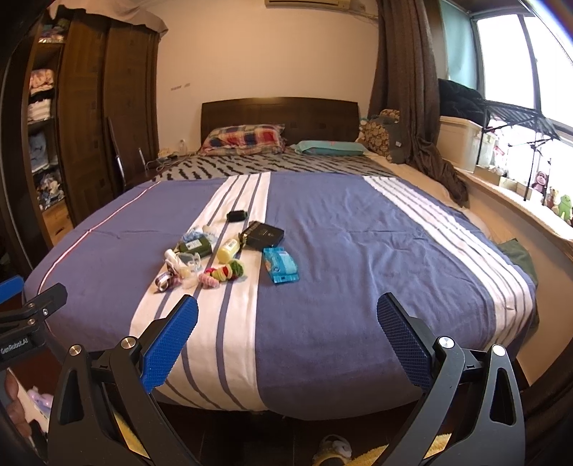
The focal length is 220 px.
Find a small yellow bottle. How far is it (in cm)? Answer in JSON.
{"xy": [229, 248], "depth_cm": 40.6}
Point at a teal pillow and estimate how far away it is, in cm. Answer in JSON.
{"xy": [311, 148], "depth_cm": 154.8}
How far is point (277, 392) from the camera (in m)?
0.24
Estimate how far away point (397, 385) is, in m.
0.24
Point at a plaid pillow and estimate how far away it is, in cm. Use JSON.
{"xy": [245, 139], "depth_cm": 155.8}
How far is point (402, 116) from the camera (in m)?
1.32
